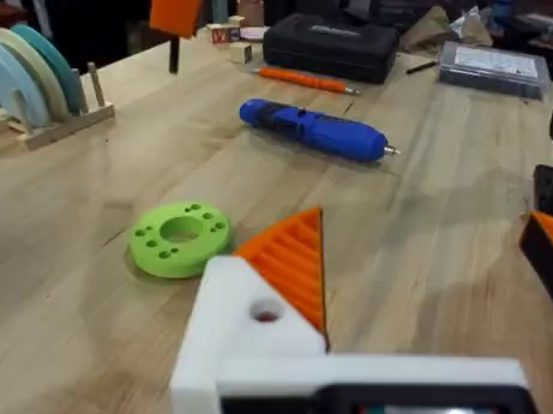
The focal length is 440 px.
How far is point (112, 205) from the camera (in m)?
0.448
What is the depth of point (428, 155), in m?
0.588
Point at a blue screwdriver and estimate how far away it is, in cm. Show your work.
Pixel: (316, 129)
Endpoints: (239, 108), (395, 152)
Size in pixels = √((395 − 239)² + (152 − 108)²) = 162 px
Real size ≈ 22.1 cm
Depth = focal length × real size / size in pixels = 440 × 22.1 / 162 = 60.0 cm
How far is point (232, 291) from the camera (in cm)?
13.7
